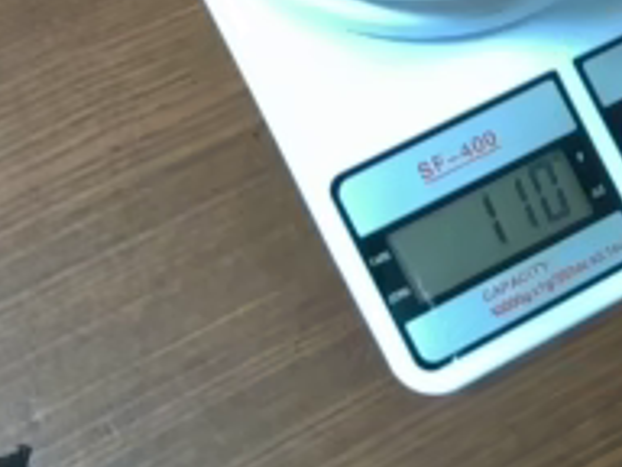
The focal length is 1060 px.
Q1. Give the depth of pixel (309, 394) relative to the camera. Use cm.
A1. 28.7 centimetres

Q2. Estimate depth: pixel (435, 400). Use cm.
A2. 28.3 centimetres

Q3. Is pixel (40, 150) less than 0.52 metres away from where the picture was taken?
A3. yes

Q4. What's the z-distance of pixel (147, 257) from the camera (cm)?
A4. 29.9 centimetres

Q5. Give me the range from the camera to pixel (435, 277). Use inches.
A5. 10.7 inches

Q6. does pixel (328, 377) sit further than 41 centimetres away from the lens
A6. no

